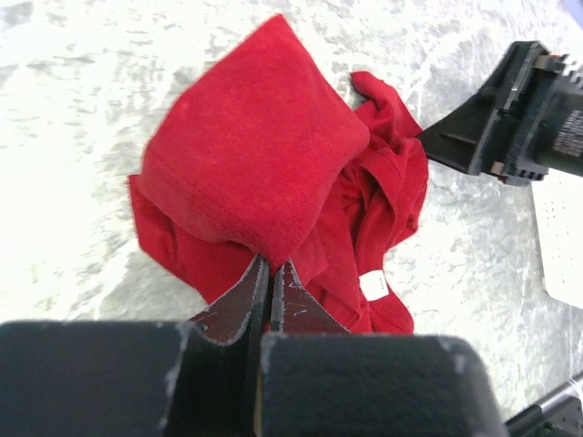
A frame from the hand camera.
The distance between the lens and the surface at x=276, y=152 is 17 centimeters.
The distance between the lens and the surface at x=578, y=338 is 52 centimeters.
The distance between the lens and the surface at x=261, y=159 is 17 centimeters.
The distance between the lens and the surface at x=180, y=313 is 26 centimeters.
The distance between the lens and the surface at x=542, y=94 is 25 centimeters.
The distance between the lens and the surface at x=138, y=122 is 26 centimeters.
